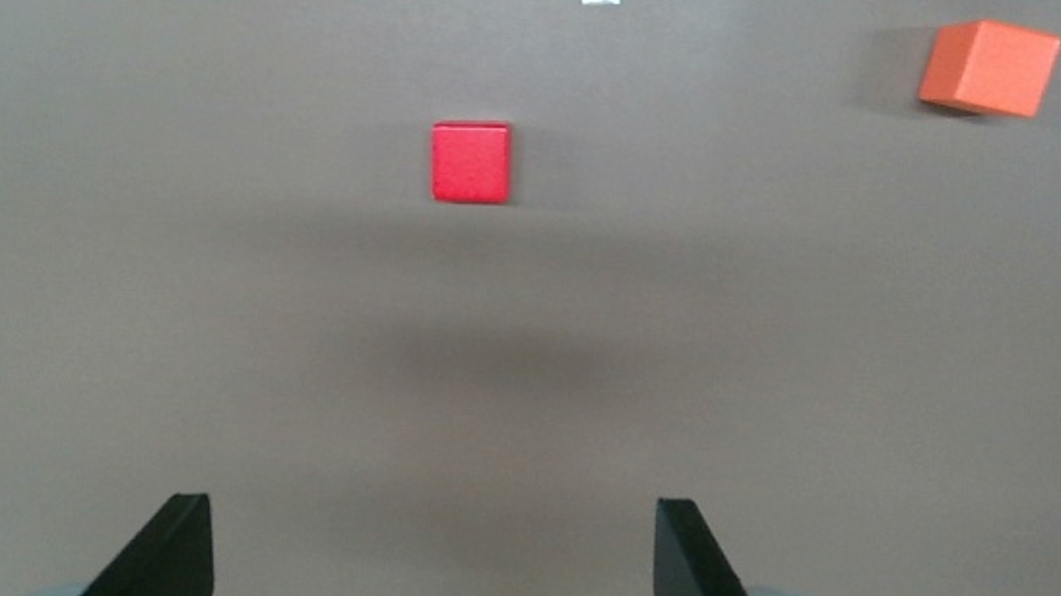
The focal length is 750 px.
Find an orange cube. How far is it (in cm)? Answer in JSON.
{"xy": [988, 66], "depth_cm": 44.2}
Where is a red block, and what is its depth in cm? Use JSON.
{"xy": [470, 148], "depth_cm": 47.2}
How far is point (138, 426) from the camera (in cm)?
57.8
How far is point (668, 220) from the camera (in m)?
0.52
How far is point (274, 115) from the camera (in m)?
0.52
